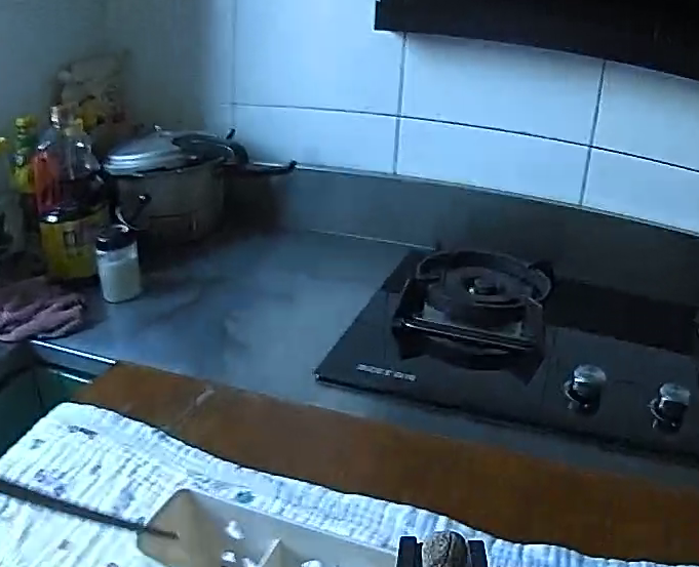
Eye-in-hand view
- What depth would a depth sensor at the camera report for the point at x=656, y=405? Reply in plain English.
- Depth: 679 mm.
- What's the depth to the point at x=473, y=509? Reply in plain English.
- Approximately 533 mm.
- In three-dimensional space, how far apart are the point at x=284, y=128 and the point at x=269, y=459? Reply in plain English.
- Looks like 737 mm.
